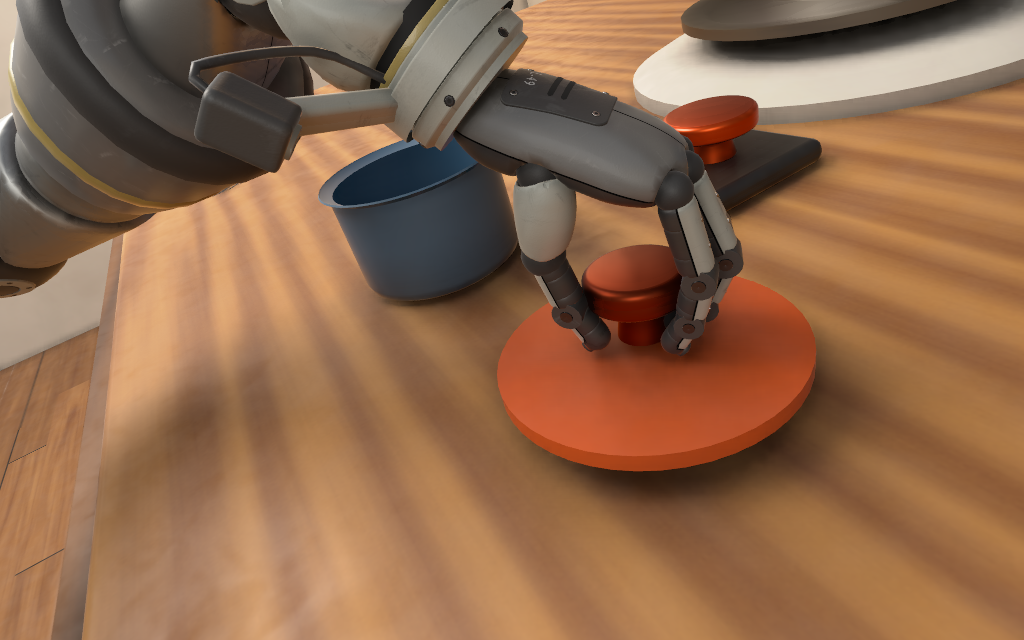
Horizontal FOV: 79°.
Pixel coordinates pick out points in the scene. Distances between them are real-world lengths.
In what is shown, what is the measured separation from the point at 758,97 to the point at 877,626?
0.467m

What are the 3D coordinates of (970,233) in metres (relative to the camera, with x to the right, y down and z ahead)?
(0.248, -0.047, 0.338)

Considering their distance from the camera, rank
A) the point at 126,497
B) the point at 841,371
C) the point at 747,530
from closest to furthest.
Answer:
the point at 747,530 → the point at 841,371 → the point at 126,497

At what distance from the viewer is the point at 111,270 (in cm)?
89.5

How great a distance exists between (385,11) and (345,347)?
10.10 inches

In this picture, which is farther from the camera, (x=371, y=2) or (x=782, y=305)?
(x=782, y=305)

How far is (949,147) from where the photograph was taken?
421mm

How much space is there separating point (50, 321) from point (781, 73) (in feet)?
10.409

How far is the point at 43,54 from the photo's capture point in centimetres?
23.2

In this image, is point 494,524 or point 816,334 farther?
point 816,334

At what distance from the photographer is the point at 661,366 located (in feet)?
0.882

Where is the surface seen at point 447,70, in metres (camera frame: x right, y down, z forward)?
(-0.022, -0.084, 0.210)

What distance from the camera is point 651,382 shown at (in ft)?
0.861

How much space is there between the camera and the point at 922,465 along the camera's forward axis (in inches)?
9.12

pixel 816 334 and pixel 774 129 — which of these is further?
pixel 774 129

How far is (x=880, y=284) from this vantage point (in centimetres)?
32.4

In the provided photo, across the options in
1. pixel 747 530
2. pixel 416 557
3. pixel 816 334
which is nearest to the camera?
pixel 747 530

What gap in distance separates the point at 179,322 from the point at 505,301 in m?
0.308

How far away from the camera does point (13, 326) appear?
2.698 metres

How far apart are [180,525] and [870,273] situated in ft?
1.255

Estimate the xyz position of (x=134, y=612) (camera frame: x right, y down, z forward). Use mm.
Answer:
(-168, 130, 279)

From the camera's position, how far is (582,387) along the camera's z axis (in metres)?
0.271

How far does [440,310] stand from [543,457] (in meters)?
0.170
